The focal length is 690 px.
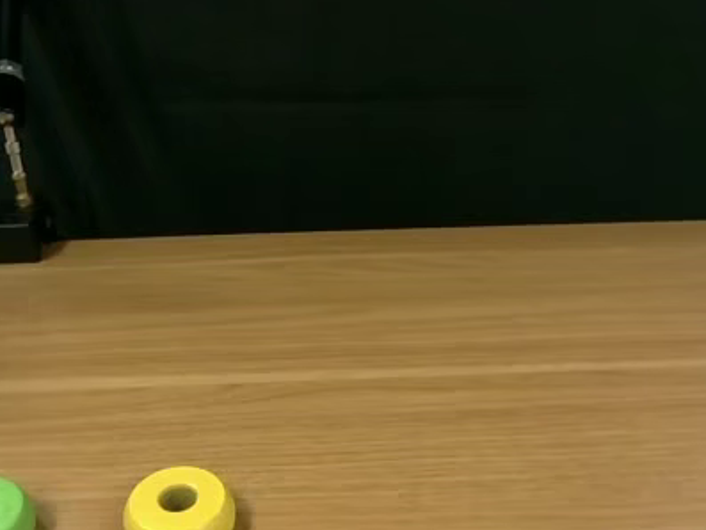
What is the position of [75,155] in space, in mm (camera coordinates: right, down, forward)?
(-287, -114, 700)

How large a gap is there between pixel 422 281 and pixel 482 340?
0.302 ft

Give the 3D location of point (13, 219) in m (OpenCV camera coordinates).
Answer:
(-0.290, -0.040, 0.567)

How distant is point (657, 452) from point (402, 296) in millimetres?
208

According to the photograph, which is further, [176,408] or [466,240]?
[466,240]

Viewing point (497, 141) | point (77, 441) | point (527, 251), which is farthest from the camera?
point (497, 141)

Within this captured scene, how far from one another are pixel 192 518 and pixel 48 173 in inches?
20.98

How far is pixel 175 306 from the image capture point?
19.56 inches

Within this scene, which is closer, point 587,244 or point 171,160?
point 587,244

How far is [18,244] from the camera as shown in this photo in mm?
560

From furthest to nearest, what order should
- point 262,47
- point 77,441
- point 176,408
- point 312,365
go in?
point 262,47, point 312,365, point 176,408, point 77,441

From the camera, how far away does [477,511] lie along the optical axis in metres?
0.321

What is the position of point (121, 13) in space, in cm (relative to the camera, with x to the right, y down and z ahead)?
(-21.7, -23.6, 64.9)

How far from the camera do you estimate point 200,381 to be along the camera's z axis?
1.346 feet

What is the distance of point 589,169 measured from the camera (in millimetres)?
751

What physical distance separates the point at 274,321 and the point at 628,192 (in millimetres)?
458

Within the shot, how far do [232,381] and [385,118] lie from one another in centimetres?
38.2

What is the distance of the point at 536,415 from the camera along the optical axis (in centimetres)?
39.0

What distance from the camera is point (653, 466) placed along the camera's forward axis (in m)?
0.354

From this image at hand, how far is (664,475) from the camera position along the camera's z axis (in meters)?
0.349

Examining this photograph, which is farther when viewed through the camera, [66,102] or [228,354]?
[66,102]

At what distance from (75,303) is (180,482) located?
24.8cm

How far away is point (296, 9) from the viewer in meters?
0.661
